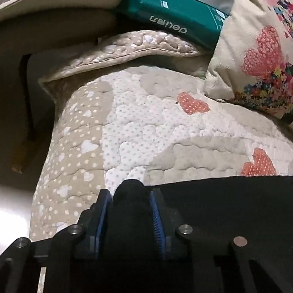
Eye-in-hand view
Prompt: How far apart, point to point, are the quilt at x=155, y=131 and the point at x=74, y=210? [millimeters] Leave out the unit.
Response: 97

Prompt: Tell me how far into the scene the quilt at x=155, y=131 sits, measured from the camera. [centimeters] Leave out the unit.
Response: 16.4

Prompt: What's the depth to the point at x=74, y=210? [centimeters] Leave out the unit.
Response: 12.2

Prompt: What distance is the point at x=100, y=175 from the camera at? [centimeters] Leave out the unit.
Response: 13.4

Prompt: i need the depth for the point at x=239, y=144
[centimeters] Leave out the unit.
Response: 19.8

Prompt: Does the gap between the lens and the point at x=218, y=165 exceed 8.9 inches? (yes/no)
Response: no

